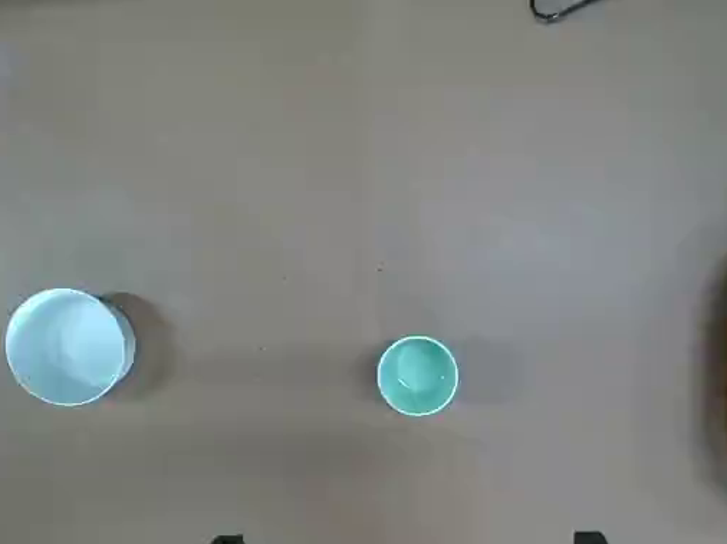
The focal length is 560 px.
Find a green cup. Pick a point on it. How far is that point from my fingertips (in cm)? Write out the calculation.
Where the fingertips would meet: at (415, 537), depth ≈ 15.6 cm
Green cup: at (417, 369), depth ≈ 59.2 cm
Forward = object depth - fingertip depth = 59.2 - 15.6 = 43.6 cm
Right of the fingertips ≈ -2.1 cm
Down from the fingertips ≈ -2.6 cm
Total distance = √(forward² + right² + down²) = √(43.6² + (-2.1)² + (-2.6)²) = 43.7 cm
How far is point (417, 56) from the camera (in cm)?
58.8
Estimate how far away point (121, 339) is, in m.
0.56
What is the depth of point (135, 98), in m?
0.59
